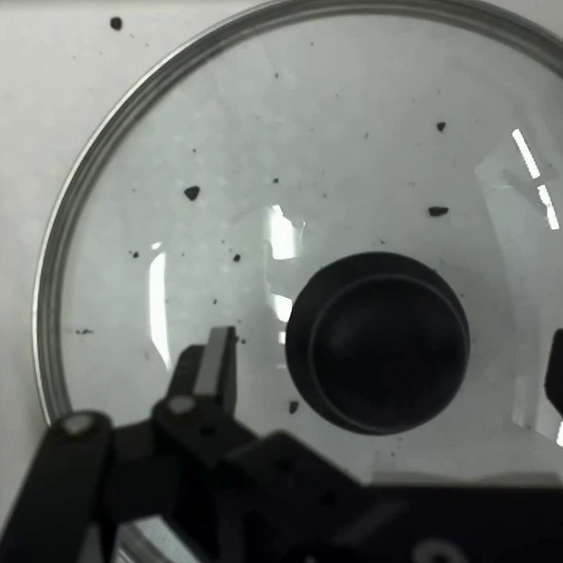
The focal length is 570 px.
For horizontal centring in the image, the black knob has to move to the left.
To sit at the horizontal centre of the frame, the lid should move left.
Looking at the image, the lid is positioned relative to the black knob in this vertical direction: up.
